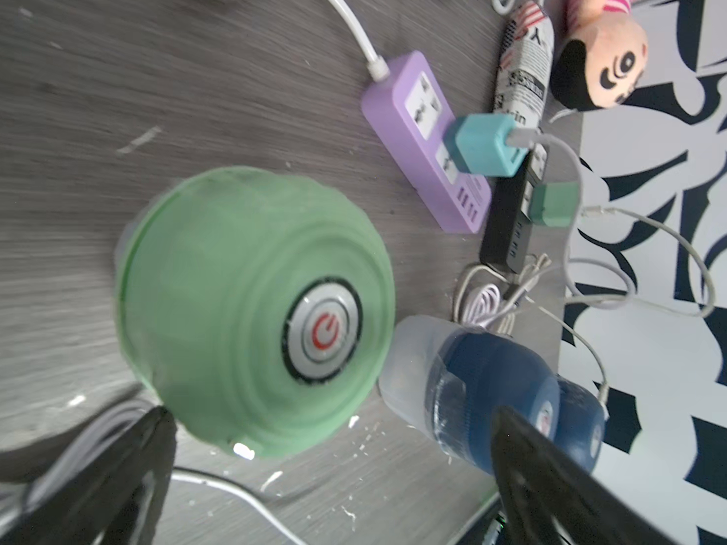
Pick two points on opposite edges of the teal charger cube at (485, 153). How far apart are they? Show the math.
True size ≈ 4.3 cm
Opposite edges: (485, 114), (485, 175)
Size in the image = 175 - 114 = 61 px
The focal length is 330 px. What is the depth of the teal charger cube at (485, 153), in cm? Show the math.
Depth = focal length · true size / size in the image = 330 · 4.3 / 61 = 23.3 cm
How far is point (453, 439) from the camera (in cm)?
22.1
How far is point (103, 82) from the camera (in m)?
0.148
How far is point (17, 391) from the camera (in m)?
0.138
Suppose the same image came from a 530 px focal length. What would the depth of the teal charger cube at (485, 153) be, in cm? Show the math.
Depth = focal length · true size / size in the image = 530 · 4.3 / 61 = 37.4 cm
